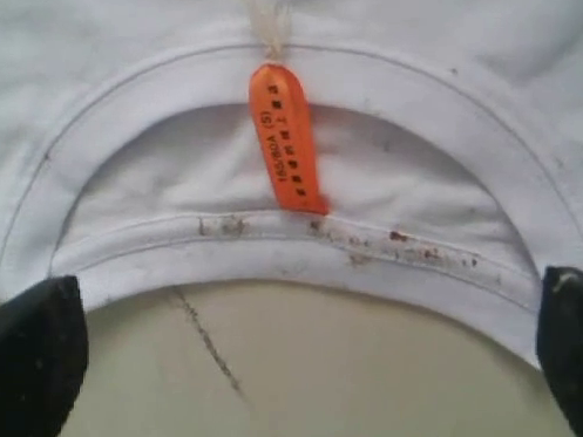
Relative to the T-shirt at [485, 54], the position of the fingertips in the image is lower.
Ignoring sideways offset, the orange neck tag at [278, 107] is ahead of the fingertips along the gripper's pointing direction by 7cm.
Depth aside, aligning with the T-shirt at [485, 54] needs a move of 5cm right and 4cm up.
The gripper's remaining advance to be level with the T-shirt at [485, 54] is 7cm.
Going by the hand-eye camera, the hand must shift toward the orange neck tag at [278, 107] up.
